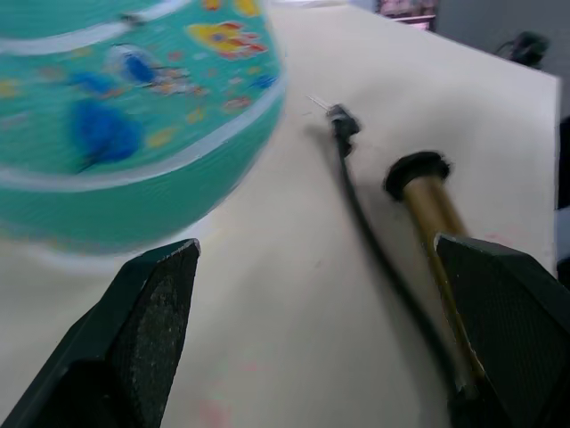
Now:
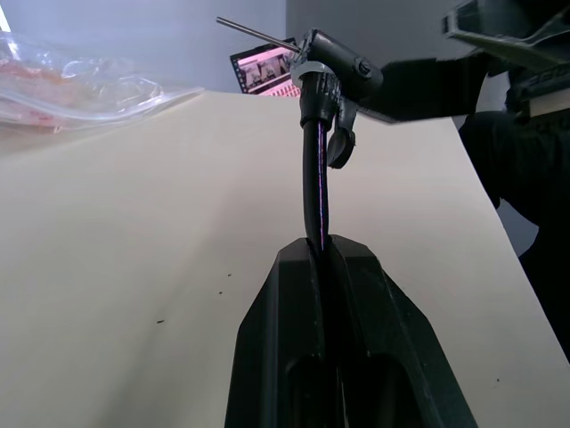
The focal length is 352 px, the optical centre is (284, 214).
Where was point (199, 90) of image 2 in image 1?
[343, 1]
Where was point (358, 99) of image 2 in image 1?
on the gripper
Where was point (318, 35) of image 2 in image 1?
moved
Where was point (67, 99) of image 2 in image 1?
out of view
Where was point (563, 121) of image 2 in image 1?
out of view
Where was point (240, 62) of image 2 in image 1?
out of view
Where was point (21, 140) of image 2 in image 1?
out of view
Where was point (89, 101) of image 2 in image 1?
out of view
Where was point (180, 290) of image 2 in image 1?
[324, 99]
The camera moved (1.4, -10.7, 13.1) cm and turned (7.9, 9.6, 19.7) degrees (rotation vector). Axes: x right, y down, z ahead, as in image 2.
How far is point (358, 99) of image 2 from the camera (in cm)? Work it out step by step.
Same point in image 1: it moves with the camera, so can't triangulate
Depth by eye ≈ 11.3 cm
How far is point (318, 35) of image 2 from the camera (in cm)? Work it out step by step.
Same point in image 1: it moved, so can't triangulate
Depth by eye ≈ 10.4 cm
